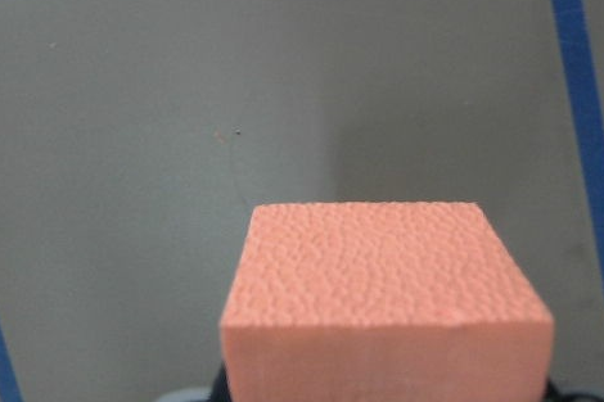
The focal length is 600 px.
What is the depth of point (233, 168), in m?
0.222
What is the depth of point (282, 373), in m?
0.111
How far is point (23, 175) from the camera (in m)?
0.231
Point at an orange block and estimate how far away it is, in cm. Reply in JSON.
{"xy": [382, 321], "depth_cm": 11.0}
